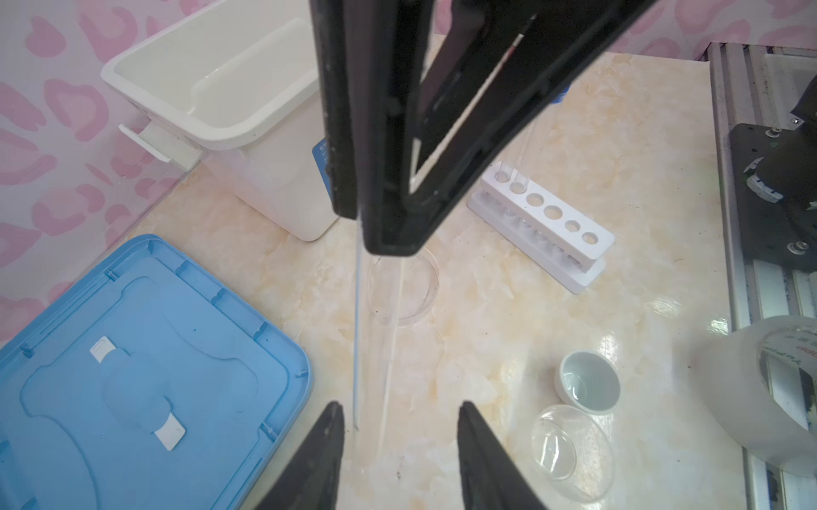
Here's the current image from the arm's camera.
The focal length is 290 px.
**Need the vertical delta between the gripper's pointing axis and the petri dish seen at (571,449) in end-effector coordinates. Measure in inches. Answer in a sentence.**
According to the wrist camera, the petri dish seen at (571,449) sits relative to the claw's center line at 5.9 inches down.

**Shift needed to aim at the white bin seen at (219,78), excluding any forward motion? Measure in inches. Answer in a sentence.**
The alignment correction needed for the white bin seen at (219,78) in the gripper's own frame is 8.8 inches left and 4.4 inches up.

**Is the gripper more to the left than the petri dish seen at (571,449) is?**
yep

